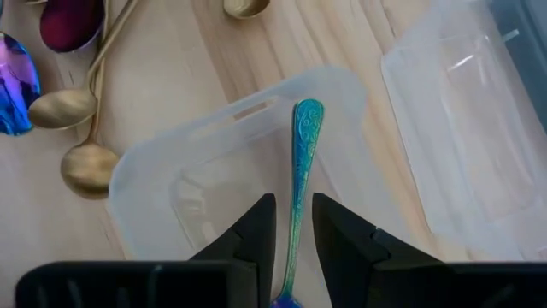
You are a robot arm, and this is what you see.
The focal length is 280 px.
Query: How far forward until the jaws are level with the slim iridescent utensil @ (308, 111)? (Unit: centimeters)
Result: 8.3 centimeters
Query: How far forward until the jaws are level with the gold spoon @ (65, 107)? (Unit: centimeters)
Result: 7.9 centimeters
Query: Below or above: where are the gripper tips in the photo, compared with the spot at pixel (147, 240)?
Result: above
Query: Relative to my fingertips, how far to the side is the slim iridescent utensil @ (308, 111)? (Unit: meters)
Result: right 0.013 meters
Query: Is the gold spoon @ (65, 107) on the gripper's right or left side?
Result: left
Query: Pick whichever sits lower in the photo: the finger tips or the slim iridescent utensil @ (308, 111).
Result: the finger tips
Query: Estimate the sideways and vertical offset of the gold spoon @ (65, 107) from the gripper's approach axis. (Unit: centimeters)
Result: left 14.2 centimeters and up 2.4 centimeters
